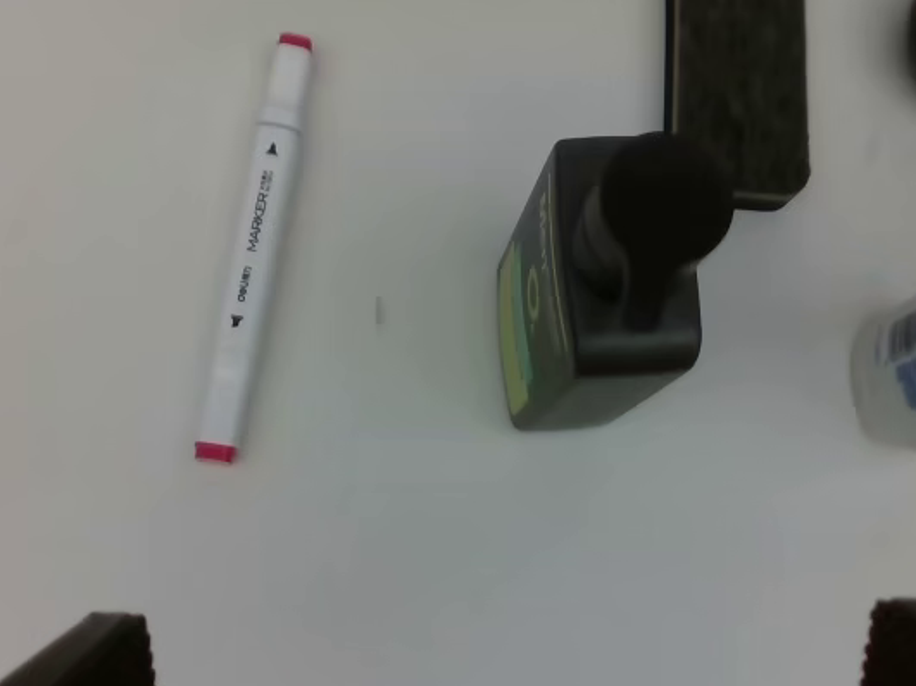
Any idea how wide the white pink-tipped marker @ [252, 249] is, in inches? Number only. 0.6
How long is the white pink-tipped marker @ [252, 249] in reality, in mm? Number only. 150
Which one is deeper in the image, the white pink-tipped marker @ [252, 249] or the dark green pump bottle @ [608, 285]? white pink-tipped marker
